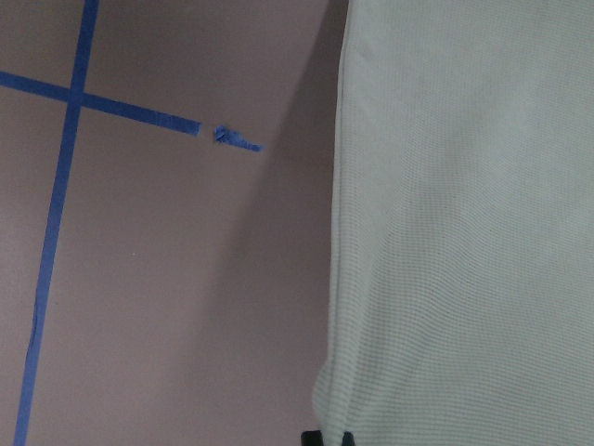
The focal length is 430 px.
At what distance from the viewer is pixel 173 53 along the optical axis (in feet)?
0.998

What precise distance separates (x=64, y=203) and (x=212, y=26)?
166 millimetres

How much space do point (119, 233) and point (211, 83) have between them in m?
0.130

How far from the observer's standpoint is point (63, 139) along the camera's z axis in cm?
30.2

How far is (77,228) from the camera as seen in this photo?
32.2cm

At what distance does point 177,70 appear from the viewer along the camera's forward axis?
1.004ft

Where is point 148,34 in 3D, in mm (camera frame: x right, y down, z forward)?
(-105, -134, 302)

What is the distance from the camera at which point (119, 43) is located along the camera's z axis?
30.2 cm

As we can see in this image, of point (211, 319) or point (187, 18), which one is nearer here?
point (187, 18)

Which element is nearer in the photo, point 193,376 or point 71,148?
point 71,148

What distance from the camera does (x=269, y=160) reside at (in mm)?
315

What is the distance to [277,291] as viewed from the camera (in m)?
0.330

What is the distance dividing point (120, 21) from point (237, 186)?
0.139m

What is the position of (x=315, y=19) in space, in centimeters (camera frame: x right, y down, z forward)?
(1.2, -14.3, 29.9)

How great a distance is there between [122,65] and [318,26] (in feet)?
0.462

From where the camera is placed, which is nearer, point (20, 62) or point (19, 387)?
point (20, 62)

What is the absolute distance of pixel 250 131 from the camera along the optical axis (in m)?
0.313

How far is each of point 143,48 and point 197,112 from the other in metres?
0.057

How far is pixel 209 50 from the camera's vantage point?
30.4 centimetres

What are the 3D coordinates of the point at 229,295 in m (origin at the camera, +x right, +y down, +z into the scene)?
(-0.052, 0.054, 0.332)

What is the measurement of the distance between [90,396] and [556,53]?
0.423 meters
